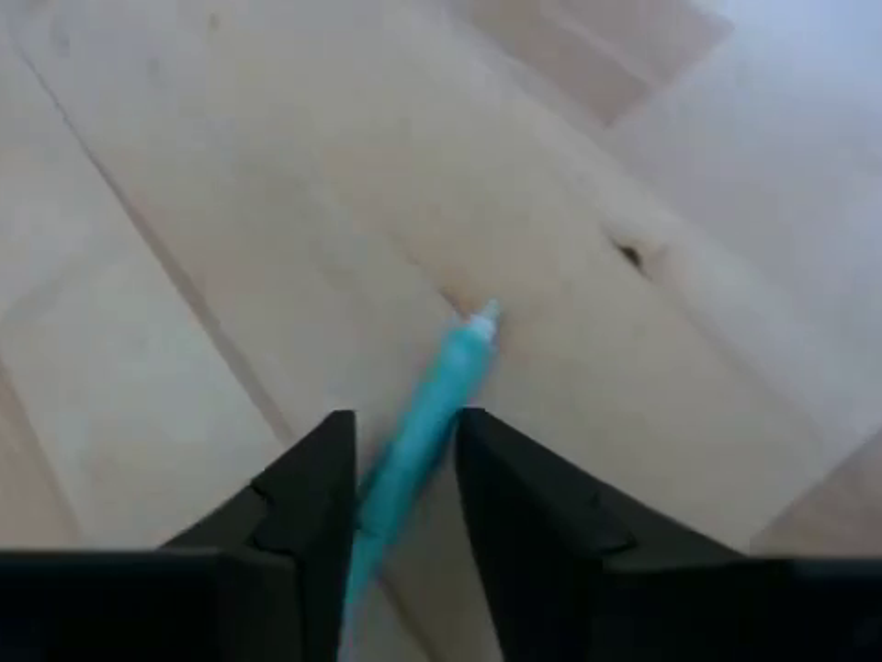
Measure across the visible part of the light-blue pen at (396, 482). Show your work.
Real size ≈ 4.6 cm
Edge pixels: (345, 582), (490, 301)
Apparent size = sqrt((490 - 345)^2 + (582 - 301)^2) = 316 px
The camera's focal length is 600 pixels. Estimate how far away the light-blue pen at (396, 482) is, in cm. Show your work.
Distance from the camera = focal length * real size / apparent size = 600 * 4.6 / 316 = 8.7 cm
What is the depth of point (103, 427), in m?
0.096
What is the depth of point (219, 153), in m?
0.108
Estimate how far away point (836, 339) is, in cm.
8.0
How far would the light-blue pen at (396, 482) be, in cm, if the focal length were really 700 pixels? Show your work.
Distance from the camera = focal length * real size / apparent size = 700 * 4.6 / 316 = 10.2 cm
